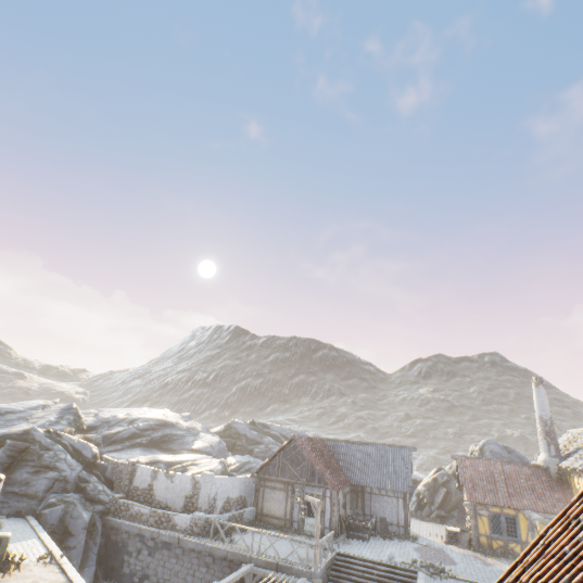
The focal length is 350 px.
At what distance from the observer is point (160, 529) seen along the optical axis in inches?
793

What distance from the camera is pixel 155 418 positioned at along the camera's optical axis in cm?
3632

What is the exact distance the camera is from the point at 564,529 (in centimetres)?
641

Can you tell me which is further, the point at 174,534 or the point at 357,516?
the point at 357,516

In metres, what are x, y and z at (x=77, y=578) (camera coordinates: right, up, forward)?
(-8.17, -10.97, 12.62)

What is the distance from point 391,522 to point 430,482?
11.3 m

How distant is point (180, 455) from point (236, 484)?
426 inches

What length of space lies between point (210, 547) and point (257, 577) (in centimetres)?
334

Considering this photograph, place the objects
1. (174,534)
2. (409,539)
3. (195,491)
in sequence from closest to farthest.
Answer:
(174,534)
(195,491)
(409,539)

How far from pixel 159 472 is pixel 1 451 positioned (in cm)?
989

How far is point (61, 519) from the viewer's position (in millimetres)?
19287

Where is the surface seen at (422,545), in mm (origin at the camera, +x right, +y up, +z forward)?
(8719, -17274, 23859)

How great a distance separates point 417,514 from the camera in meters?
33.1

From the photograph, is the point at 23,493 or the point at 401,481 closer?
the point at 23,493

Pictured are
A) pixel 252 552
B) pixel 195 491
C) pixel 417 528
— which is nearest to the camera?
pixel 252 552

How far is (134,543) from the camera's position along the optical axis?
65.8 ft

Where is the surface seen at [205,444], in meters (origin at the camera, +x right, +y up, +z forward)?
(-9.12, -16.23, 35.65)

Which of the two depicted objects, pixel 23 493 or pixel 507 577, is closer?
pixel 507 577

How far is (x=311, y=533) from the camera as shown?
22.8 metres

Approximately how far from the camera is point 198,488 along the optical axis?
21333 millimetres

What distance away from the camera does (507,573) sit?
651cm

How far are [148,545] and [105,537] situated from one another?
10.7 ft

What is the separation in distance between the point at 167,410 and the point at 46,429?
18.3m
